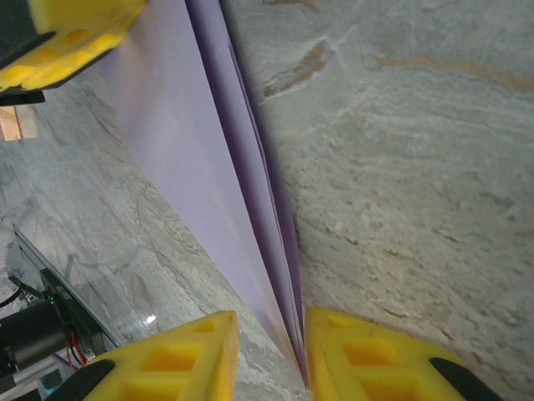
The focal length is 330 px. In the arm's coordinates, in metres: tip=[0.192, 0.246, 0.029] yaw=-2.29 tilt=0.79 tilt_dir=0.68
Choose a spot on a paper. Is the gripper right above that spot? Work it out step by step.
Paper: at (176, 141)
Where the gripper would land: (294, 308)
Error right in the picture ≈ -0.064 m
Error up in the picture ≈ 0.045 m
Picture right, in the arm's axes = (cos(yaw), sin(yaw)) = (cos(-2.29), sin(-2.29)) = (-0.659, -0.752)
Picture up, in the arm's axes = (-sin(yaw), cos(yaw)) = (0.752, -0.659)
Move = error right × picture right + error up × picture up = -0.064 × (-0.659, -0.752) + 0.045 × (0.752, -0.659) = (0.076, 0.018) m
Target = tip + move = (0.192, 0.246) + (0.076, 0.018) = (0.268, 0.264) m
Distance to move = √(0.076² + 0.018²) = 0.078 m
Lined up (within 0.02 m)? 0.078 ≥ 0.02, so no
